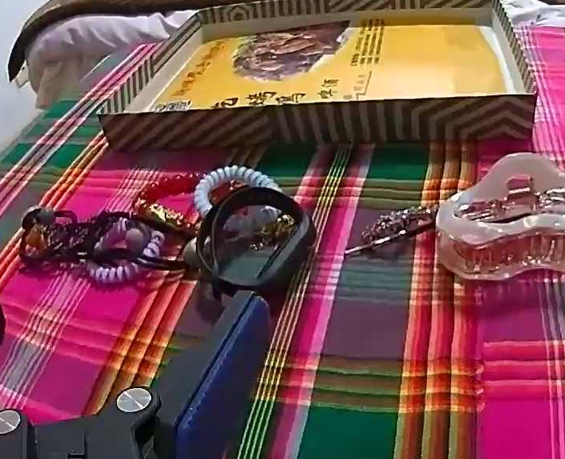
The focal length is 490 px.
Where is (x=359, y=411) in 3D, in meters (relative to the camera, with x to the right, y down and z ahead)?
(0.028, 0.075, 0.190)

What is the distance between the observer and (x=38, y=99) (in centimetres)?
85.7

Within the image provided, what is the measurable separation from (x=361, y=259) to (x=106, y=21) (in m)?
0.722

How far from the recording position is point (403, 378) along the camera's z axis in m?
0.196

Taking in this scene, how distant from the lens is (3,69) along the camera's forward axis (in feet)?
4.573

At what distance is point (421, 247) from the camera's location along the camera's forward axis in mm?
247

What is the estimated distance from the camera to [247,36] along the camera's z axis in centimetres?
51.0

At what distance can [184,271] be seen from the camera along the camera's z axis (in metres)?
0.272

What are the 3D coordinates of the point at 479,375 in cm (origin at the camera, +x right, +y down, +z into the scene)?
(7.8, 6.3, 18.6)

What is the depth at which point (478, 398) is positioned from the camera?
18.0 cm

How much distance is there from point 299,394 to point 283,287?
0.194 ft

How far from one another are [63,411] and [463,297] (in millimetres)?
205

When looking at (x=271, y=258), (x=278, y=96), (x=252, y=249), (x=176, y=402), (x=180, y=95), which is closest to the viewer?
(x=176, y=402)

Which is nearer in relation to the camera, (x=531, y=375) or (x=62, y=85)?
(x=531, y=375)

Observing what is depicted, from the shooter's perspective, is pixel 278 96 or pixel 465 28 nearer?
pixel 278 96

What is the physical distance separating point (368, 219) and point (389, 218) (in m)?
0.013

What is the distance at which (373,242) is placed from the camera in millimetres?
253

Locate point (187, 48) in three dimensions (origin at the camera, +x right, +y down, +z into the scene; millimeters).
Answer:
(-109, -186, 492)

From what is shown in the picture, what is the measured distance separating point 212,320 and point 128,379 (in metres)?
0.053

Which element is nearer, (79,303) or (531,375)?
(531,375)

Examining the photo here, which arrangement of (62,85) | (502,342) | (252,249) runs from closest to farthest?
(502,342) → (252,249) → (62,85)

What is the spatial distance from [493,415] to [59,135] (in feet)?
1.398

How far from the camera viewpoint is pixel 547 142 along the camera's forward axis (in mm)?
285
